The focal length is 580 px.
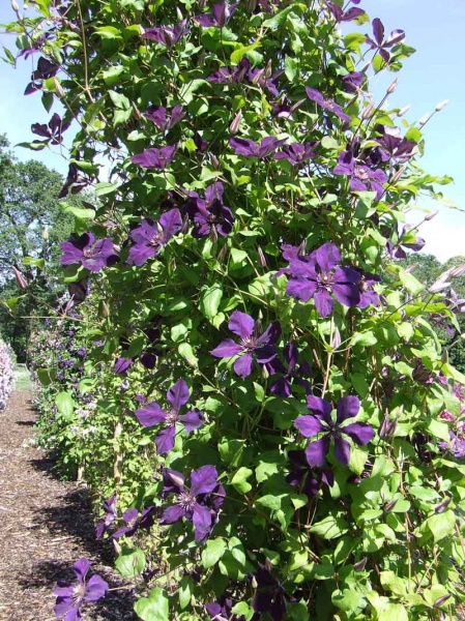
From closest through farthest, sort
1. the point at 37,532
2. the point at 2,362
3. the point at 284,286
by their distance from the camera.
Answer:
the point at 284,286
the point at 37,532
the point at 2,362

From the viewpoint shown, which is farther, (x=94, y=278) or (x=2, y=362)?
(x=2, y=362)

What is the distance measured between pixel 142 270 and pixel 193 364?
1.05ft

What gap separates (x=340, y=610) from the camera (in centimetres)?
129

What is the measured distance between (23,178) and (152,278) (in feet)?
157

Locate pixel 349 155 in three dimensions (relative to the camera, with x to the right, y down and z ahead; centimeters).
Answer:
(25, -34, 125)

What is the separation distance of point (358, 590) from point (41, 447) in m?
7.47

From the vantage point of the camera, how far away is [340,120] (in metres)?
1.44

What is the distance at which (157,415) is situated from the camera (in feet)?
4.25

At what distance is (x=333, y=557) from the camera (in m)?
1.24

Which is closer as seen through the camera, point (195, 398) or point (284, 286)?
point (284, 286)

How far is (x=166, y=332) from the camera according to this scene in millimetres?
1535

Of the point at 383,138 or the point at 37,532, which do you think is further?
the point at 37,532

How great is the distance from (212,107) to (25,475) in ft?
19.5

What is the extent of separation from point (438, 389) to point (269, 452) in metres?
0.40

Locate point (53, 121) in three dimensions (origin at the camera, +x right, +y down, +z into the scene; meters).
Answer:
(-0.49, -0.52, 1.58)

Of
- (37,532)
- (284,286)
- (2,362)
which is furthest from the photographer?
(2,362)

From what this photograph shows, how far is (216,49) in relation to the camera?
1454mm

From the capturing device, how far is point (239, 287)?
142 centimetres

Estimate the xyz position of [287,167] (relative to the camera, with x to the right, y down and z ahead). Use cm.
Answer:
(12, -32, 131)

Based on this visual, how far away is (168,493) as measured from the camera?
140 centimetres

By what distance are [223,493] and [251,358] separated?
0.30 meters

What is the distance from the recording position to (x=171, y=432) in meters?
1.25
